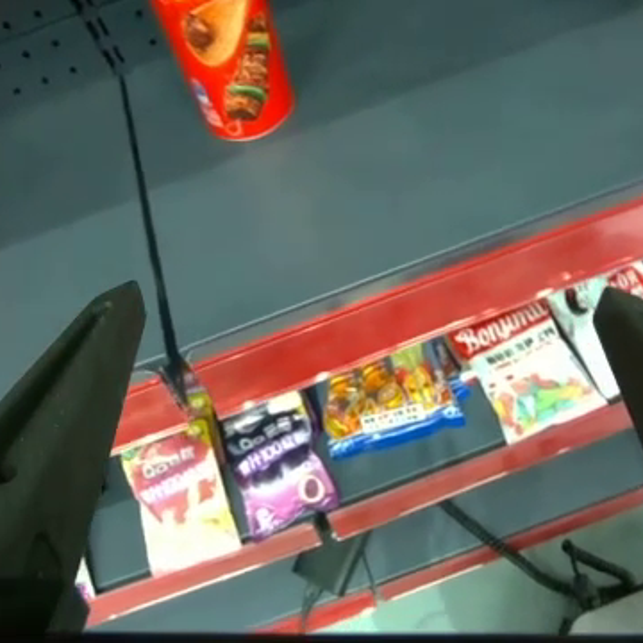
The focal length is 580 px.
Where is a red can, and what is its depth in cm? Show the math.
Pixel: (220, 29)
Edges: (187, 77), (276, 37)
Size in the image = √((276 - 187)² + (77 - 37)²) = 98 px
Actual size ≈ 6.2 cm
Distance = focal length · actual size / size in the image = 580 · 6.2 / 98 = 36.7 cm
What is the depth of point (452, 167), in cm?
35.4
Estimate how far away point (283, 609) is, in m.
0.988
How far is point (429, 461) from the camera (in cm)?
67.7
